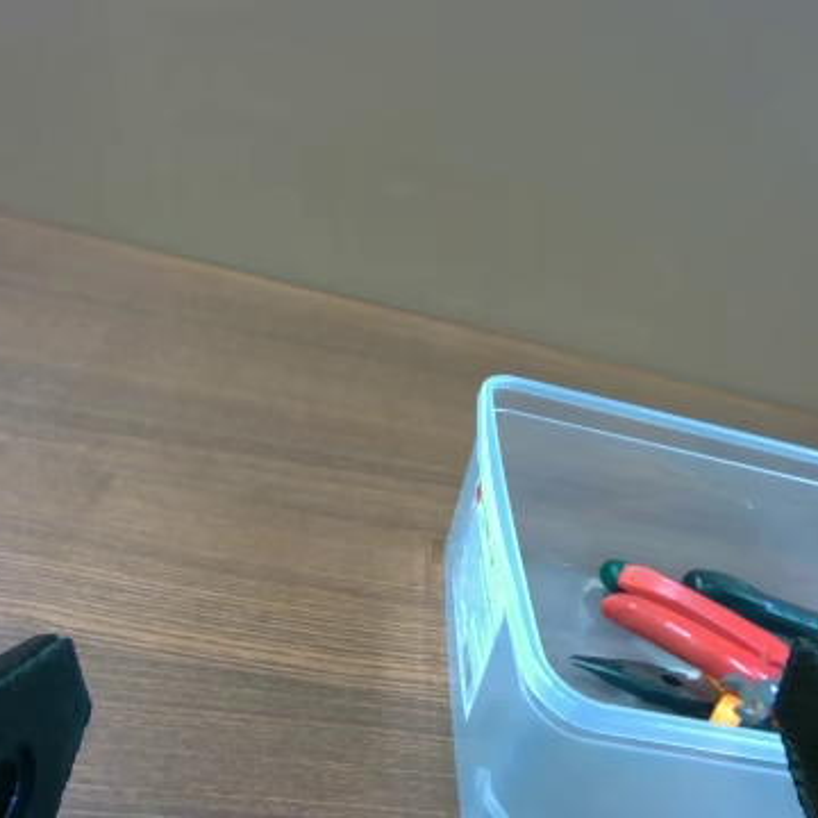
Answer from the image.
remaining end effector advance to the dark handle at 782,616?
about 8.5 inches

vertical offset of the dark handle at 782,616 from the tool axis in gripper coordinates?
down by 7.2 inches

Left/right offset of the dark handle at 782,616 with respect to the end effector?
right by 6.8 inches

